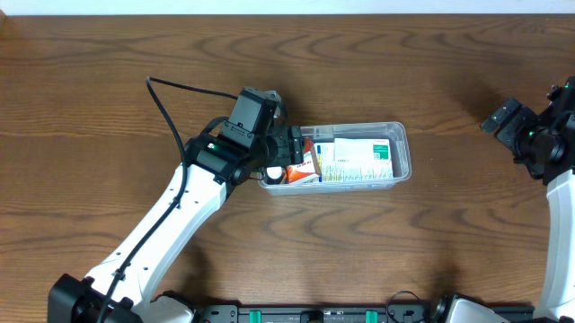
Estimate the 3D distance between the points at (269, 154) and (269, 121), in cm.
7.9
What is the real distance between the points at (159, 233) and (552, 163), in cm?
47.9
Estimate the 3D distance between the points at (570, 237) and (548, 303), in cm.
7.5
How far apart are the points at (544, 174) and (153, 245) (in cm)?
48.3
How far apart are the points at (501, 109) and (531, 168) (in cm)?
10.5
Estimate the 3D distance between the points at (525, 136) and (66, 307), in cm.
64.6
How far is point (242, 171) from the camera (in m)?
0.532
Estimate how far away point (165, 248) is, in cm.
44.9
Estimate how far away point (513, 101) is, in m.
0.663
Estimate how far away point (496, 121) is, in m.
0.673
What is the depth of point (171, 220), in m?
0.464
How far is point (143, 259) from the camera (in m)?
0.434
